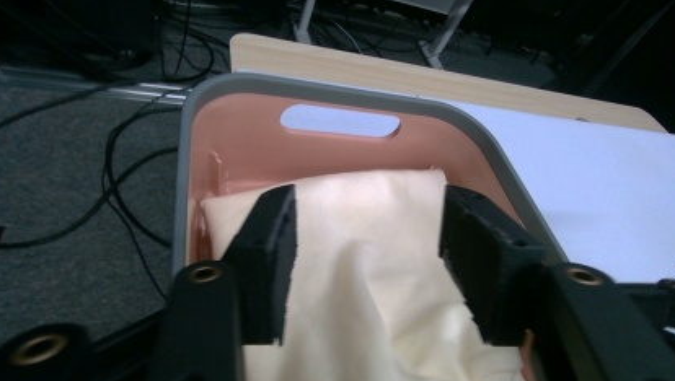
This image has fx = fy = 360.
Which object has the greater depth, the surface at (592, 132) or the surface at (587, 292)? The surface at (592, 132).
am i right that the surface at (545, 113) is further from camera than the surface at (328, 75)
Yes or no? Yes.
If you measured straight from the surface at (587, 292) to the surface at (263, 78) with a ruler, what would you get? 18.2 centimeters.
For my depth test, please say which of the surface at (263, 78) and the surface at (441, 108) is the farther object. The surface at (441, 108).
